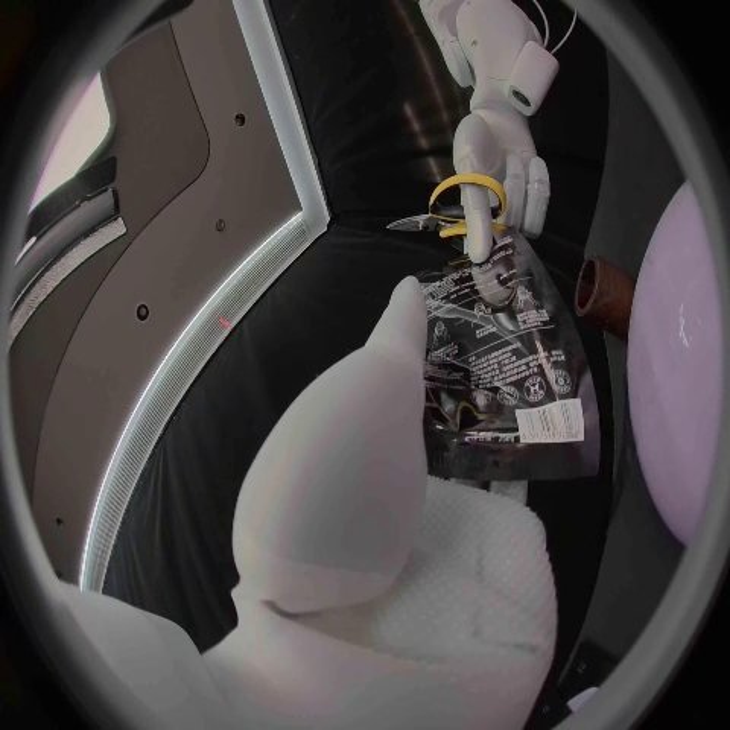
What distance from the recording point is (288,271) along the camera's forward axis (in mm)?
1409

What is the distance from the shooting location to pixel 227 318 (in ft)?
3.851

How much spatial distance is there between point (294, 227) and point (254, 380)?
3.357 feet

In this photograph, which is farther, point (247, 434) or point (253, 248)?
point (253, 248)

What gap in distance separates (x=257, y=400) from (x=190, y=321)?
0.734 metres

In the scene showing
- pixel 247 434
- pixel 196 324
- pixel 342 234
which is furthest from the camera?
pixel 342 234

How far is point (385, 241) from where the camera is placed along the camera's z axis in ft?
4.077

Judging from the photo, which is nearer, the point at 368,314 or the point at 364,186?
the point at 368,314

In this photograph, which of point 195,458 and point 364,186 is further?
point 364,186

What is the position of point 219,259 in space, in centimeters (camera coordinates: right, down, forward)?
(-93.5, -53.9, 104.7)

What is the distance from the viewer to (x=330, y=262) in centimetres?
128.5

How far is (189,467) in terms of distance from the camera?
74.4 cm

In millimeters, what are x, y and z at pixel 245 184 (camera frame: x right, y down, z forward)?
(-783, -932, 1000)

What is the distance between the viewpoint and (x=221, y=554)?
20.51 inches

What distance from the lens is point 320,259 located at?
1354 millimetres

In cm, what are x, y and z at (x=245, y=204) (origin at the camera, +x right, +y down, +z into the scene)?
(-79.2, -83.9, 105.3)

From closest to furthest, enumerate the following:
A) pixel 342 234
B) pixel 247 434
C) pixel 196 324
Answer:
pixel 247 434 → pixel 196 324 → pixel 342 234

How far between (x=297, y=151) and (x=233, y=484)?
169.4cm

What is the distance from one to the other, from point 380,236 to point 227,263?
103.2 cm

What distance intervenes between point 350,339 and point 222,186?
1.125m

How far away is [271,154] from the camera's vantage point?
103.4cm

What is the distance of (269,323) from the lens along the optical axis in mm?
1119

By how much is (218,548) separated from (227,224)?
1383 mm
